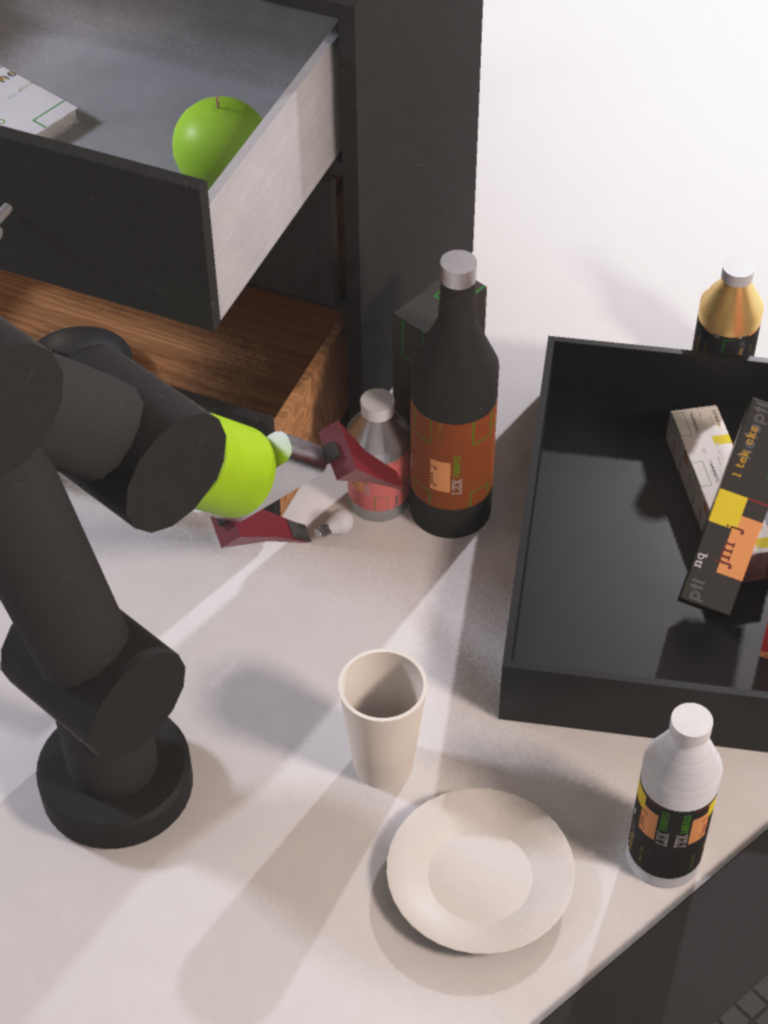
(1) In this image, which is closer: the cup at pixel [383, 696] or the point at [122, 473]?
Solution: In the comparison between the cup at pixel [383, 696] and the point at [122, 473], the closer to the camera is the point at [122, 473].
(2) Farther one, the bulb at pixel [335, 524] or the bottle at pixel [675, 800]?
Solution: Between the bulb at pixel [335, 524] and the bottle at pixel [675, 800], the one lying at greater depth is the bulb.
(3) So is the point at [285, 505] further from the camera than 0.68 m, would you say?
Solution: Yes
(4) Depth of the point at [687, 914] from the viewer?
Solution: The point at [687, 914] has a depth from the camera of 1.40 m.
